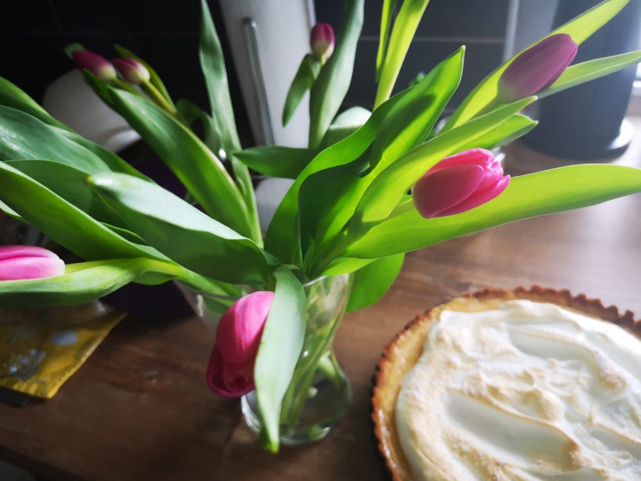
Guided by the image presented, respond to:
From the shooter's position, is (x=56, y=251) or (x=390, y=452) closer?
(x=390, y=452)

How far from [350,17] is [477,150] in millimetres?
176

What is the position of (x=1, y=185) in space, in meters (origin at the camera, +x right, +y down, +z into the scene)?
(-0.13, -0.02, 0.20)

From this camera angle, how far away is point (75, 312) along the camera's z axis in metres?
0.54

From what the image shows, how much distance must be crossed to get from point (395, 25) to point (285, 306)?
0.62 feet

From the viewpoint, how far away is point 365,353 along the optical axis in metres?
0.48

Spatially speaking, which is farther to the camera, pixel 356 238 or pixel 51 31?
pixel 51 31

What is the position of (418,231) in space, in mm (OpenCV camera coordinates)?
(51, -5, 260)

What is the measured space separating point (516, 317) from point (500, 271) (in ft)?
0.48

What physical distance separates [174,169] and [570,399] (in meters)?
0.31

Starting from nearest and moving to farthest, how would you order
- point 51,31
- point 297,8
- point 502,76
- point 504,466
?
point 502,76 < point 504,466 < point 297,8 < point 51,31

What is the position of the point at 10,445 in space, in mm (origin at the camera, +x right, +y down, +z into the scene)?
(-271, 179, 440)

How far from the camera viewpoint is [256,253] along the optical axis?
0.85ft

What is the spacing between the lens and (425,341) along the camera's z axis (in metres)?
0.40

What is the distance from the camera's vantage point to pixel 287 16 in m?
0.53

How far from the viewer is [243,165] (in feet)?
1.20

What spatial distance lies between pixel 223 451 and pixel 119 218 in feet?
0.79

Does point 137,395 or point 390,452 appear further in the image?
point 137,395

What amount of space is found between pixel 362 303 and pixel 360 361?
8 centimetres

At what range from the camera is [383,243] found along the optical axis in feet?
0.89

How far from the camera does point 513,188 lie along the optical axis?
234mm

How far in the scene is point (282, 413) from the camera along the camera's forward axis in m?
0.39

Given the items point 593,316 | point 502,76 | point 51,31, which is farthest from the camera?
point 51,31
